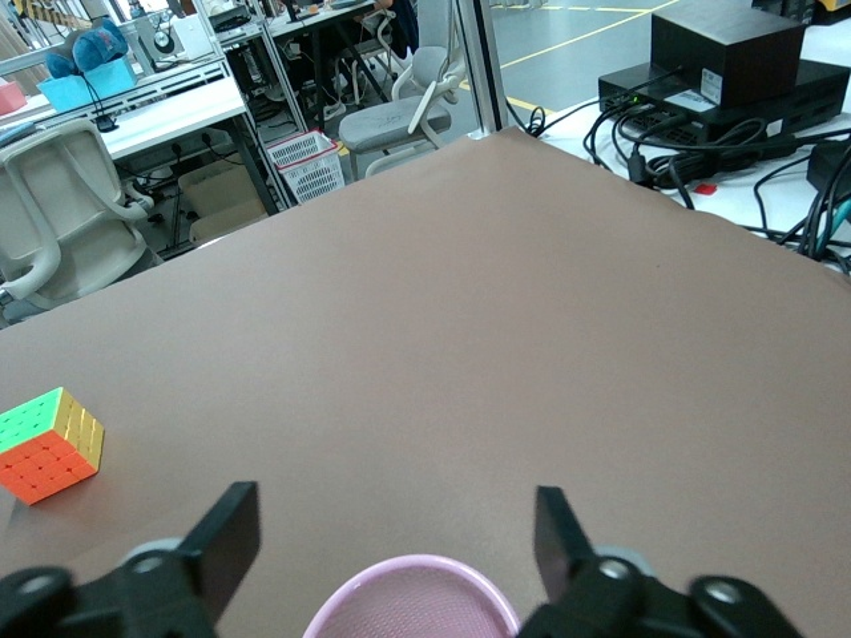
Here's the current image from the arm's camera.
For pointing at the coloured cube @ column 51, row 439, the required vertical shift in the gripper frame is down.
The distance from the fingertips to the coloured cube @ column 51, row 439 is 39 cm.
